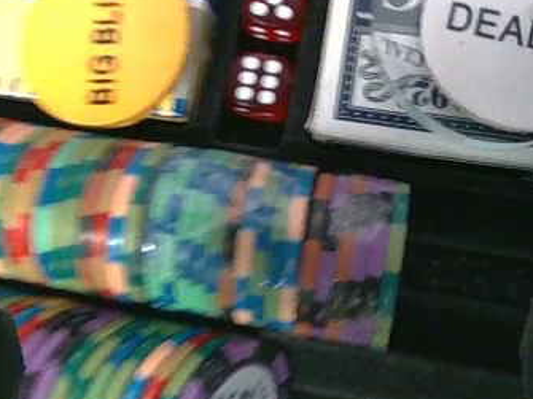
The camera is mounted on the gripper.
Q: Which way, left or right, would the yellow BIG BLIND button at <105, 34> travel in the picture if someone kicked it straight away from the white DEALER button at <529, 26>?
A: left
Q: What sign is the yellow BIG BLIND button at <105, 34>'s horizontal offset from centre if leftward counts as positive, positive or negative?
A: positive
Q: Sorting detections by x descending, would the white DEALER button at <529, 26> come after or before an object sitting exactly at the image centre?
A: before
